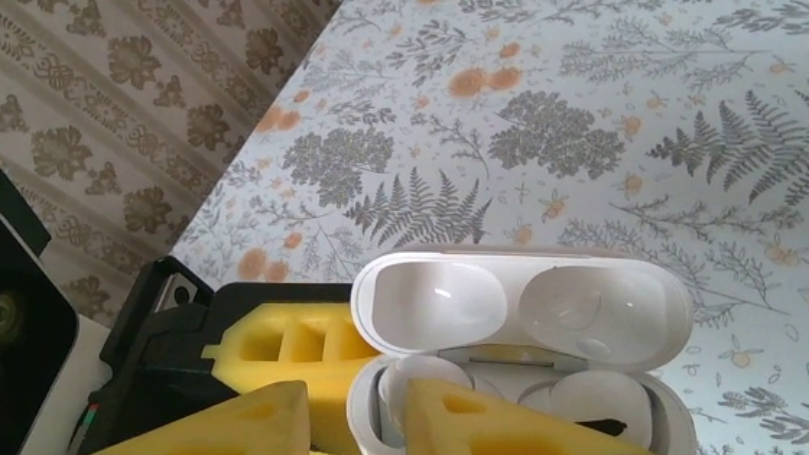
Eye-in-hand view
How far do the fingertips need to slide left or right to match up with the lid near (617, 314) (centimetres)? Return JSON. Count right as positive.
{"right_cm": 4.7}
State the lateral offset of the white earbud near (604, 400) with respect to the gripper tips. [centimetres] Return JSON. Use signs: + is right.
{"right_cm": 4.3}
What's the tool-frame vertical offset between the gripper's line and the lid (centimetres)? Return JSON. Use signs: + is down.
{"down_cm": -0.9}
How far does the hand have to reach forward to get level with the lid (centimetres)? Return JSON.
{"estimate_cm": 1.2}
